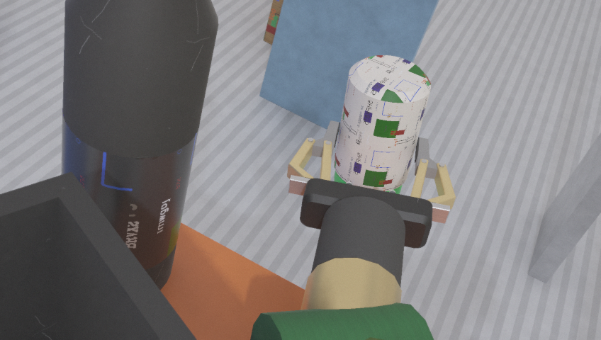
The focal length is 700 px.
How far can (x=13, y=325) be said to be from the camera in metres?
0.347

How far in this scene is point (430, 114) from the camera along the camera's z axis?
231.5cm

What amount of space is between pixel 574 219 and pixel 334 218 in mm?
1384

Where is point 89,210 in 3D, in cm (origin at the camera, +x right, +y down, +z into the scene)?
(-9.3, 1.8, 30.6)

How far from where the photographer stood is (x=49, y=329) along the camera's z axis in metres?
0.371

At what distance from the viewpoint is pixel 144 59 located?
1.249 ft

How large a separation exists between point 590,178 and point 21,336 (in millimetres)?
1590

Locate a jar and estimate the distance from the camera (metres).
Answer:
(380, 122), 0.572 metres

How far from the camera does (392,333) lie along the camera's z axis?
0.403 meters

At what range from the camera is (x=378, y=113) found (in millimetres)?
567

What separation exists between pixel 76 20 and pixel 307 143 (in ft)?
0.810

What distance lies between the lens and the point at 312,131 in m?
2.096

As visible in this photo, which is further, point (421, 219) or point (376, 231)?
point (421, 219)

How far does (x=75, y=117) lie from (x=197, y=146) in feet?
4.939

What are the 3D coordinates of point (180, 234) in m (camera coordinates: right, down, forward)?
(-0.103, 0.055, 0.598)

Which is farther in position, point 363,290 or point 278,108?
point 278,108

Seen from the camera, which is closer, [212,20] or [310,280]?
[212,20]

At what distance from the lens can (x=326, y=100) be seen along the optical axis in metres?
2.057
